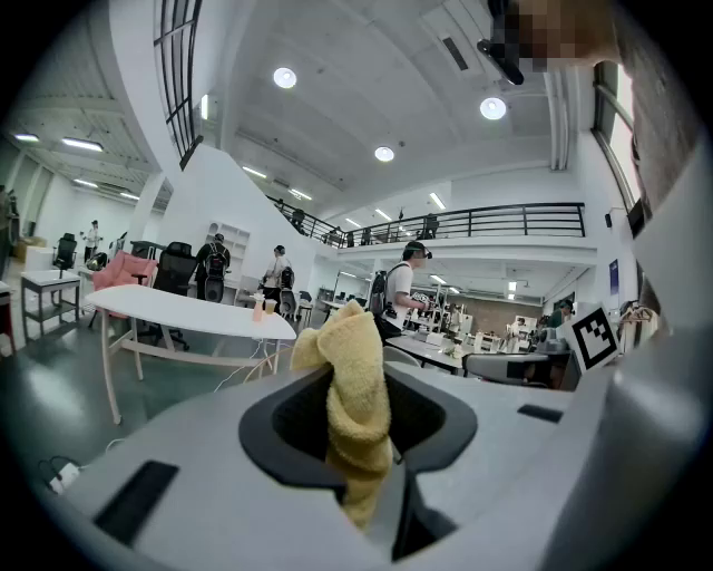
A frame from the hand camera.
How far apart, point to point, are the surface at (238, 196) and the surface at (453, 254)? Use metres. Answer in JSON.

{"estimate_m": 5.26}

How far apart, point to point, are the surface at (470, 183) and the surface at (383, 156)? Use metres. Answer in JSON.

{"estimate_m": 2.67}

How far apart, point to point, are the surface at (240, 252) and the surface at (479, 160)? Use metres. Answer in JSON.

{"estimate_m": 6.78}

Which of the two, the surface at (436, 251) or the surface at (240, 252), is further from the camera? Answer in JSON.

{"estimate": "surface at (436, 251)"}

